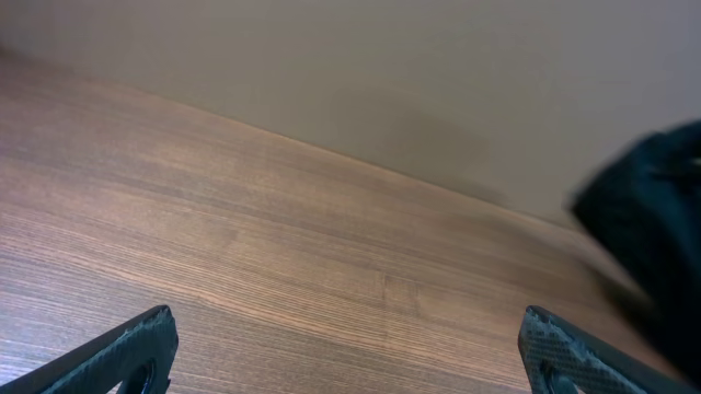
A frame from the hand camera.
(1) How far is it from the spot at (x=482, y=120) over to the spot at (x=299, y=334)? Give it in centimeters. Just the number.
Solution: 43.8
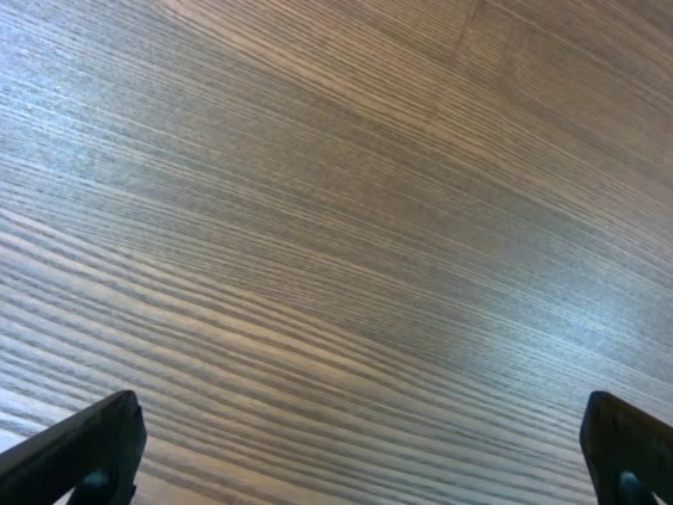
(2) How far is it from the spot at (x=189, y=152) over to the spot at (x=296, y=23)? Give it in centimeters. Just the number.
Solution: 9.3
